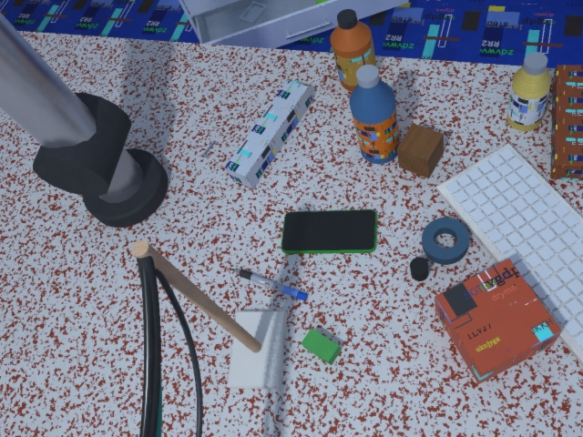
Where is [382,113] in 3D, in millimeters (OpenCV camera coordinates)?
(125, -145, 742)

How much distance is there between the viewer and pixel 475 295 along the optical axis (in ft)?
2.131

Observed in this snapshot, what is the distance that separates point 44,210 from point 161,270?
0.572m

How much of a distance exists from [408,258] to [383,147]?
6.74 inches

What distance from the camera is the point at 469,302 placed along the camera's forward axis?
0.647 m

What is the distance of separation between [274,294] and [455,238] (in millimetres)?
270

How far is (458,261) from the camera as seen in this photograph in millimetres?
741

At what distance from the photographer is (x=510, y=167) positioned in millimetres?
773

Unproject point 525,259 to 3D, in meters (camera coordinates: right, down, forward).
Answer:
(0.310, 0.055, 0.704)

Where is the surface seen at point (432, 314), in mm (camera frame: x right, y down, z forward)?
(188, 128, 717)

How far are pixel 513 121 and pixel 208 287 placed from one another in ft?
1.716

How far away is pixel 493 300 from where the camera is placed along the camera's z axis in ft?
2.104

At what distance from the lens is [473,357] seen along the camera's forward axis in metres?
0.618

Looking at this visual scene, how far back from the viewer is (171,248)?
86.8 cm

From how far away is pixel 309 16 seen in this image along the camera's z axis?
177.9cm

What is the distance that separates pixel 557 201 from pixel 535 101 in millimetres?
146

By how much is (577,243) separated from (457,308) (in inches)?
7.71

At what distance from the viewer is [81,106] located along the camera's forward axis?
29.90 inches
